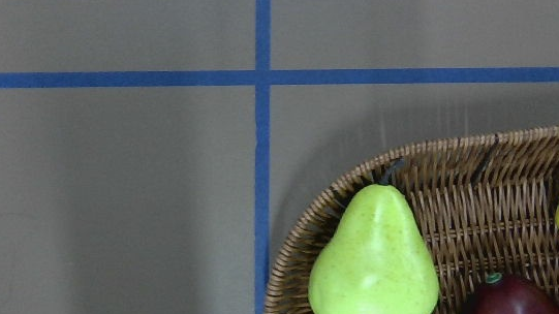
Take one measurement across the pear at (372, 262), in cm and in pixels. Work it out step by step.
Physical span ≈ 7.4 cm
Edge pixels: (308, 292), (423, 240)
Span in the image = √((423 − 308)² + (292 − 240)²) = 126 px
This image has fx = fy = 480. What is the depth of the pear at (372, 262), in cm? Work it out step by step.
Distance from the camera = focal length × physical span / span in the image = 480 × 7.4 / 126 = 28.2 cm
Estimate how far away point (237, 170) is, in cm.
32.6
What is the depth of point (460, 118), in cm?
32.7
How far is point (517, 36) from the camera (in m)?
0.32
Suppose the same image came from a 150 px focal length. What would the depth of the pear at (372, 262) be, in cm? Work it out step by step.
Distance from the camera = focal length × physical span / span in the image = 150 × 7.4 / 126 = 8.8 cm
